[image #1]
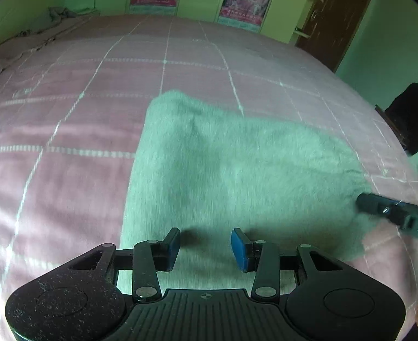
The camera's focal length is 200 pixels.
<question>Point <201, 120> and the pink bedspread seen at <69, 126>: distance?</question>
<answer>about 19.9 centimeters</answer>
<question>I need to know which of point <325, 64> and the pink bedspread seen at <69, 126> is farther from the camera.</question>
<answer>point <325, 64></answer>
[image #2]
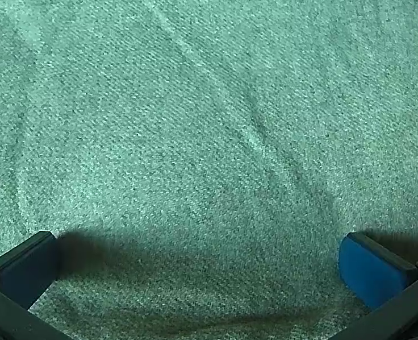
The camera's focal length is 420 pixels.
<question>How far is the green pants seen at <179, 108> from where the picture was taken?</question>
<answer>about 16.6 centimeters</answer>
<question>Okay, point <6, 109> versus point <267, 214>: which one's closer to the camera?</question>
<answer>point <267, 214></answer>
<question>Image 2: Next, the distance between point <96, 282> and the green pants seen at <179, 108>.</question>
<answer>about 7.4 centimeters</answer>
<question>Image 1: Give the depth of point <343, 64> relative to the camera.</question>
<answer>about 211.0 centimeters</answer>
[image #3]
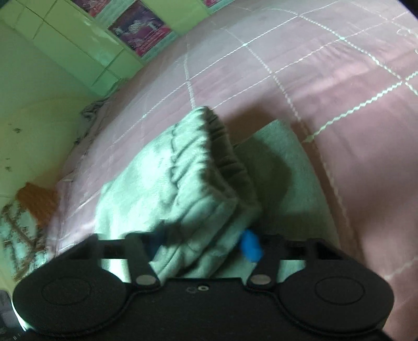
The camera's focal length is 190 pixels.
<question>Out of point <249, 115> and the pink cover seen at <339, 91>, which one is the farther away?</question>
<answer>point <249, 115></answer>
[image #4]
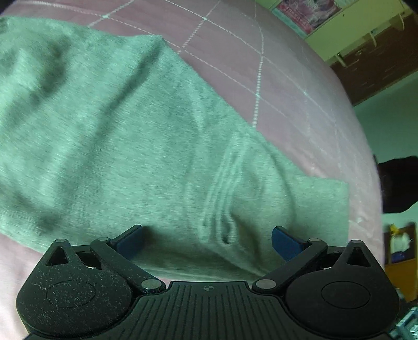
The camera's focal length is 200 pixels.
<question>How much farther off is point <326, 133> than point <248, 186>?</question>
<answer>about 20.4 centimeters</answer>
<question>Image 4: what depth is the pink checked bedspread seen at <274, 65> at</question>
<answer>about 37.2 centimeters</answer>
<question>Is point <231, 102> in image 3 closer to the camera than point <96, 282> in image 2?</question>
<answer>no</answer>
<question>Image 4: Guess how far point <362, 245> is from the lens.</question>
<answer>about 7.3 centimeters</answer>
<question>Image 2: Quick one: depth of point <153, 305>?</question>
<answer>about 13.1 centimeters</answer>
